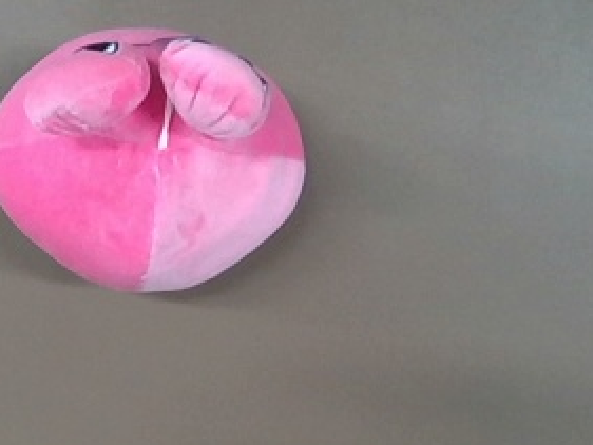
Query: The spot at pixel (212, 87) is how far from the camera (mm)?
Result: 373 millimeters.
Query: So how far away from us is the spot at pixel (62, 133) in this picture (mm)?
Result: 383 millimeters.
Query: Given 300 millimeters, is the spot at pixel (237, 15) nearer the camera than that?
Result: Nope.
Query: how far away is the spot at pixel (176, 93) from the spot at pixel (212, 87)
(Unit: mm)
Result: 19 millimeters.
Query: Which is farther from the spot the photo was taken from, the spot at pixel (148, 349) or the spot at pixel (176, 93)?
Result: The spot at pixel (148, 349).
